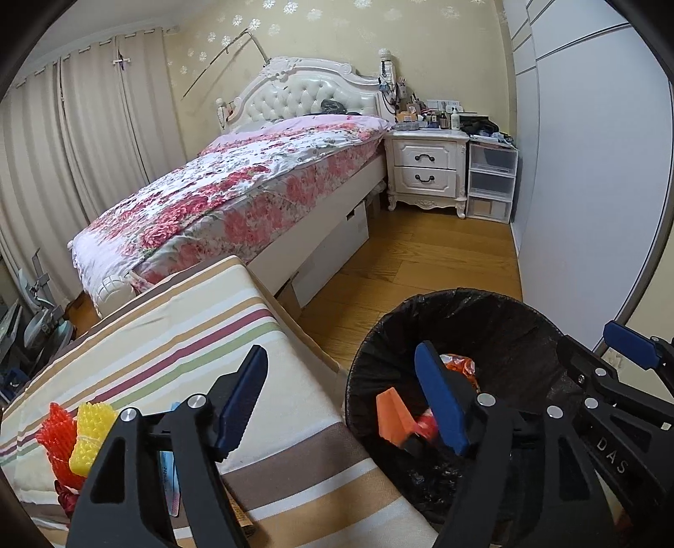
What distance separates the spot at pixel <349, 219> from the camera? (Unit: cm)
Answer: around 129.0 centimetres
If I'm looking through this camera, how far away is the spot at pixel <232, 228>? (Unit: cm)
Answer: around 64.5 centimetres
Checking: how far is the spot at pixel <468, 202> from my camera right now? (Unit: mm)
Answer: around 1513 millimetres
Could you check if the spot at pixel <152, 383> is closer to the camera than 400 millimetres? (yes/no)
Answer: yes
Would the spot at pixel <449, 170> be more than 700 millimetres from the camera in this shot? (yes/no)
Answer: yes
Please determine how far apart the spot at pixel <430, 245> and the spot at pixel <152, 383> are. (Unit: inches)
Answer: around 55.9 inches
